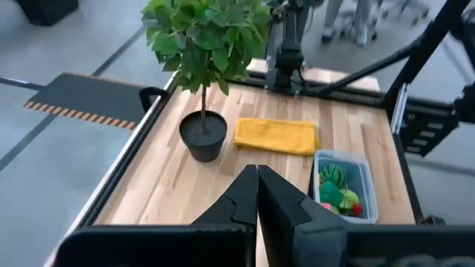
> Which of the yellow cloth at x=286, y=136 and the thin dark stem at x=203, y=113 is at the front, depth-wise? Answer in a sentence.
Comparing the yellow cloth at x=286, y=136 with the thin dark stem at x=203, y=113, the nearer to the camera is the thin dark stem.
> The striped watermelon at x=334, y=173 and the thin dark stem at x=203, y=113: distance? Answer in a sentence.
The thin dark stem at x=203, y=113 lies at a distance from the striped watermelon at x=334, y=173 of about 34 centimetres.
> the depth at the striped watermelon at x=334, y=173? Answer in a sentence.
Along the camera's viewing axis, the striped watermelon at x=334, y=173 is 57 centimetres out.
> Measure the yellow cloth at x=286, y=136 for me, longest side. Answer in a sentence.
A ruler laid along the yellow cloth at x=286, y=136 would read about 24 centimetres.
